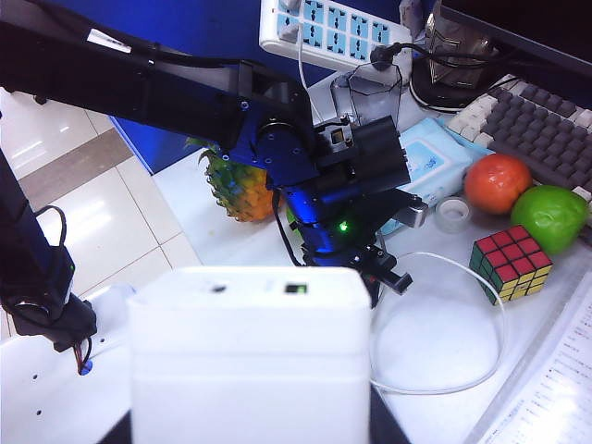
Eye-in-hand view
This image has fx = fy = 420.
Could you estimate how far the surface at (95, 81) is from the camera? No need to be exact.
roughly 11 in
Would you say the surface at (402, 306) sits under 29 in away from the camera? (Y/N)
Y
Given 170 in, is the surface at (72, 166) nearer the camera than that? (Y/N)
Y
Is the surface at (483, 424) more in the foreground than the surface at (66, 298)? (Y/N)
Y
Compute the norm of the vector from the surface at (250, 112) to the surface at (66, 298). No need to be exact.
roughly 14 in
In this image, which is closer: the surface at (549, 78) or the surface at (250, 112)?
the surface at (250, 112)
Estimate, in the real 3D scene, the distance from the surface at (95, 81) to the surface at (402, 306). No need to be exact.
roughly 16 in
